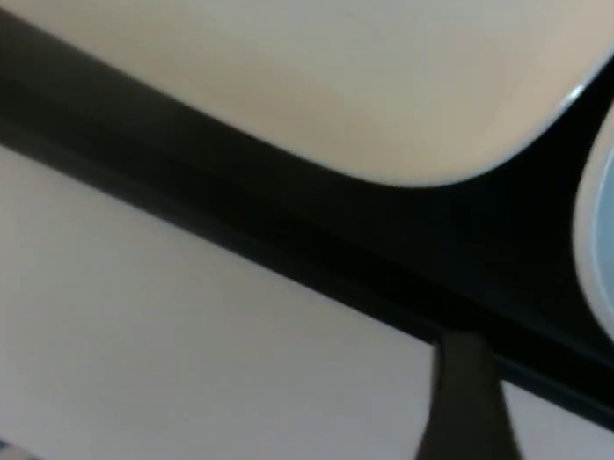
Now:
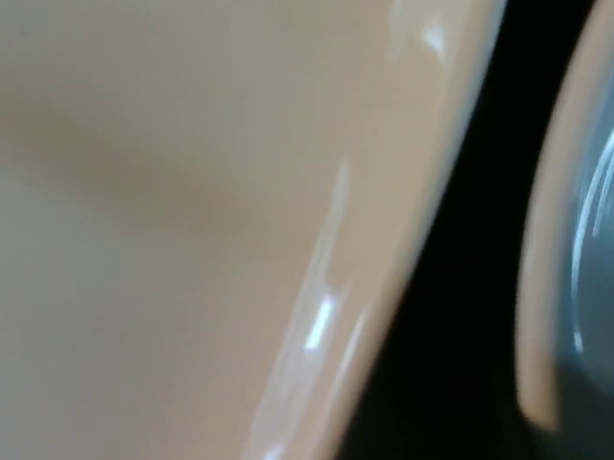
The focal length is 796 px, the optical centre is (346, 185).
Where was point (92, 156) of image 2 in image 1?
out of view
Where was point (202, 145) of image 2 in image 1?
out of view
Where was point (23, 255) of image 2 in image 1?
out of view
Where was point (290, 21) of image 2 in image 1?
out of view
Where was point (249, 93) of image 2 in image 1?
out of view
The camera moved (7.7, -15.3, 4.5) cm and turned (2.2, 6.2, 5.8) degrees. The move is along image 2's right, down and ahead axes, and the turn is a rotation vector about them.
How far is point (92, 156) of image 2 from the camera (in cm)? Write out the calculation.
In image 1: out of view, so can't triangulate
Estimated depth ≈ 10.6 cm
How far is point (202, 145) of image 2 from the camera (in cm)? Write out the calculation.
In image 1: out of view, so can't triangulate
Estimated depth ≈ 10.8 cm
